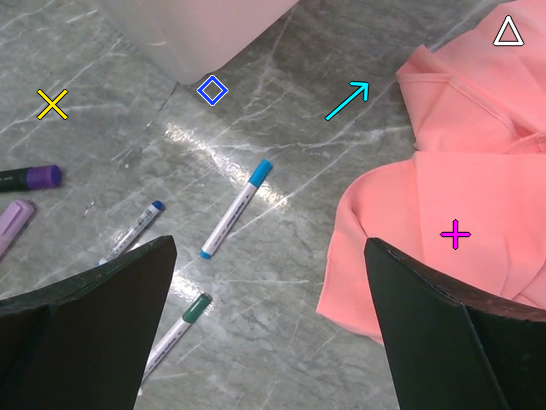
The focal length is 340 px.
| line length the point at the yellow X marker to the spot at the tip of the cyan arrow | 38.9 cm |
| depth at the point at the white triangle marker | 34.1 cm |
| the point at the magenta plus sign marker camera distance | 28.1 cm |
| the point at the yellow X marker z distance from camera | 42.3 cm |
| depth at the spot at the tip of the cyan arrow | 37.0 cm |
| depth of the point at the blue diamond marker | 39.5 cm |
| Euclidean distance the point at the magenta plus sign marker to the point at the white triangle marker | 23.0 cm |
